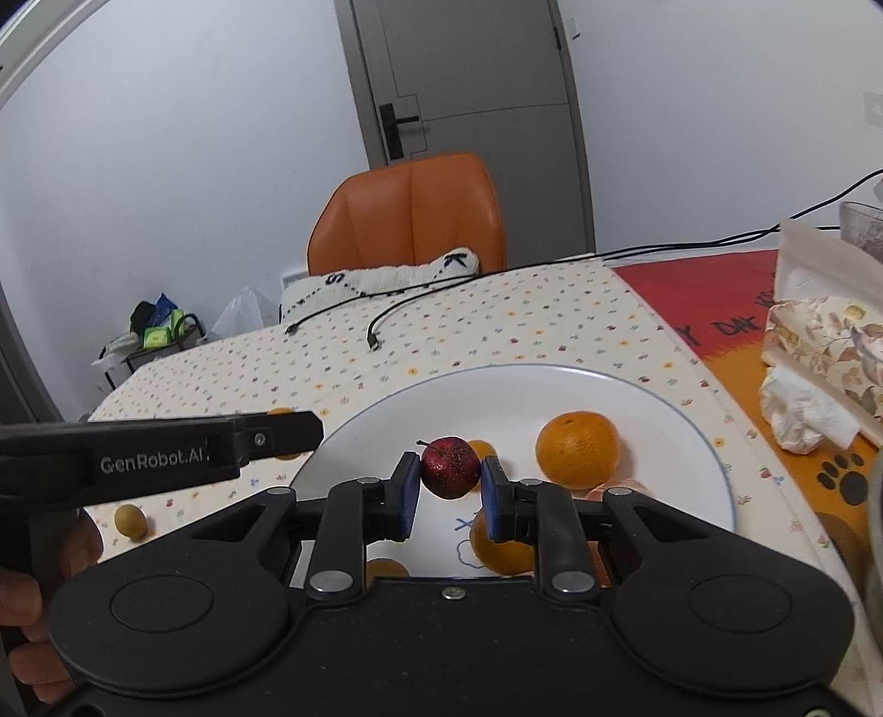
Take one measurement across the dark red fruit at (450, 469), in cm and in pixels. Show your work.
True size: about 2.1 cm
Opposite edges: (447, 437), (453, 498)
Apparent size = sqrt((453 - 447)^2 + (498 - 437)^2) = 61 px
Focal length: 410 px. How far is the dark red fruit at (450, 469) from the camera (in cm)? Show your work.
Depth = focal length * true size / apparent size = 410 * 2.1 / 61 = 14.1 cm
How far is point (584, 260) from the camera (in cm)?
50.1
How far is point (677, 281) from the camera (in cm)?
41.2
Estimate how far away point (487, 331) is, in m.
0.385
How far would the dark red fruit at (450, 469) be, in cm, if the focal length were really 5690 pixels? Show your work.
Depth = focal length * true size / apparent size = 5690 * 2.1 / 61 = 195.9 cm
